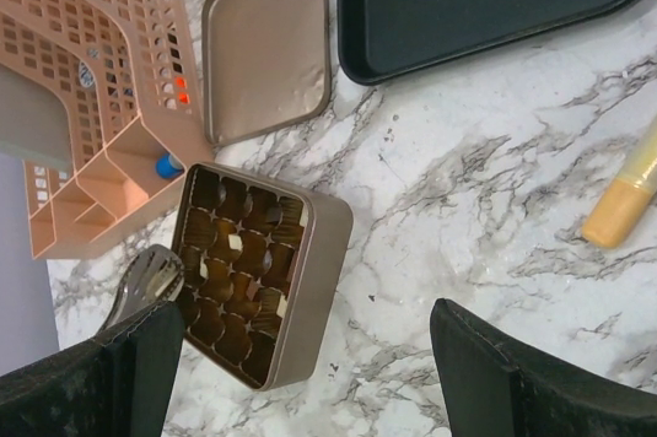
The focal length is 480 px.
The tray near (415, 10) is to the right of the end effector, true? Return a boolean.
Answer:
true
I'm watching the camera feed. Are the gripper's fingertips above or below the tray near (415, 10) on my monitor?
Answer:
below
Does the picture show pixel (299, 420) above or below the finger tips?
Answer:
below
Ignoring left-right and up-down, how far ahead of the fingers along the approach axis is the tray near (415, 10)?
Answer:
0.331 m
